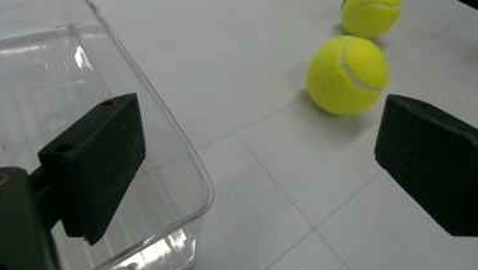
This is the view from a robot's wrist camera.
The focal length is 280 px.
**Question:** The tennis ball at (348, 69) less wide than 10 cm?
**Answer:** Yep

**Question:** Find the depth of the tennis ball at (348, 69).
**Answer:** 0.21 m

